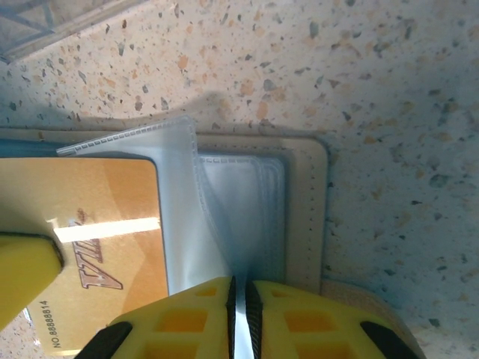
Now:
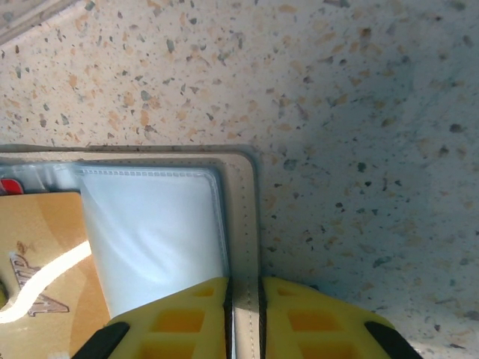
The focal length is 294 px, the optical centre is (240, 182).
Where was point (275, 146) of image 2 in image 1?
[425, 158]
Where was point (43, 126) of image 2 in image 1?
[138, 110]
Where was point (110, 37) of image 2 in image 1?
[238, 16]
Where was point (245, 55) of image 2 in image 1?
[411, 47]
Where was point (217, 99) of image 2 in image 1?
[360, 97]
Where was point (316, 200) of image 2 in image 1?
[464, 225]
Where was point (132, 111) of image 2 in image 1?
[249, 101]
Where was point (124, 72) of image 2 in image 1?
[248, 57]
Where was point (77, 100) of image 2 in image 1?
[183, 84]
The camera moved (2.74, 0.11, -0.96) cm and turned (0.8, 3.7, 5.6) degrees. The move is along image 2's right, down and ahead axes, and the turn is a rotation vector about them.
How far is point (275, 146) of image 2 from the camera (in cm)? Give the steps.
In image 1: (425, 158)
Lens distortion: small
Corrected for the turn = (425, 158) rotated by (-0.8, -3.7, -5.6) degrees = (396, 147)
Shift in x = 396 - 275 = 121 px
Pixels from centre = 396 - 240 = 156 px
Depth = (focal length · move right - pixels from centre · move ahead) / shift = (294 · 2.74 - 156 · (-0.96)) / 121 = (805.56 - (-149.76)) / 121 = 955.32 / 121 = 7.9 cm
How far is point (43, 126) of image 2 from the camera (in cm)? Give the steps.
In image 1: (138, 110)
Lens distortion: small
Corrected for the turn = (138, 110) rotated by (-0.8, -3.7, -5.6) degrees = (110, 124)
Shift in x = 110 - 43 = 67 px
Pixels from centre = 110 - 240 = -130 px
Depth = (focal length · move right - pixels from centre · move ahead) / shift = (294 · 2.74 - (-130) · (-0.96)) / 67 = (805.56 - 124.8) / 67 = 680.76 / 67 = 10.2 cm
